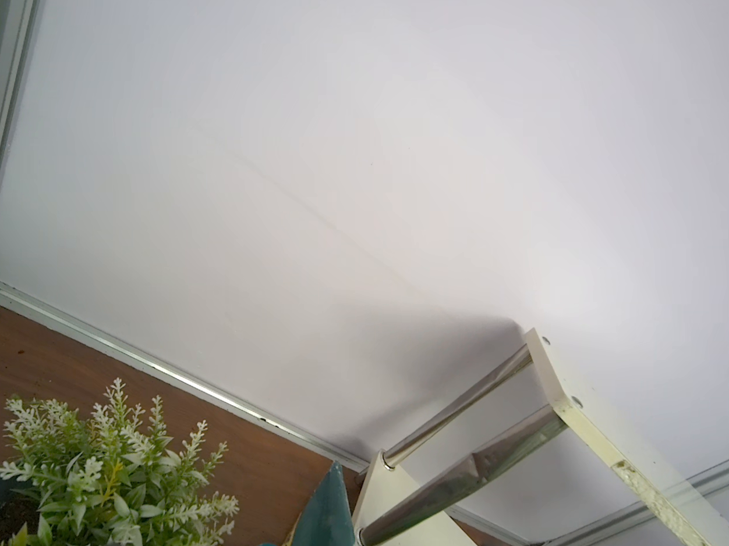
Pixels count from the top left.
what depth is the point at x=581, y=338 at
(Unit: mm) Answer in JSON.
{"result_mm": 572}
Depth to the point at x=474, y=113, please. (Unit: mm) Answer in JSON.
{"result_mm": 411}
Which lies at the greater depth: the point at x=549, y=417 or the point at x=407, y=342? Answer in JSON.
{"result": "point at x=407, y=342"}
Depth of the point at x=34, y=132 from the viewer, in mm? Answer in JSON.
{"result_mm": 349}
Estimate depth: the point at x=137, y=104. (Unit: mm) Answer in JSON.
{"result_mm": 356}
